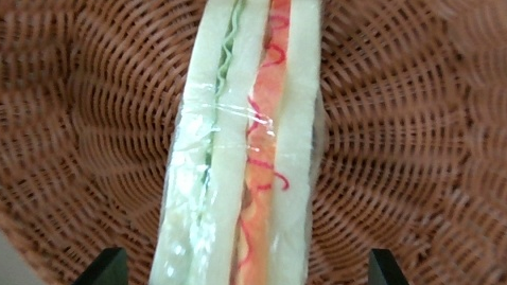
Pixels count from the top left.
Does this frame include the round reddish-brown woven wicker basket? Yes
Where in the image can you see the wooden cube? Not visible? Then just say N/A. N/A
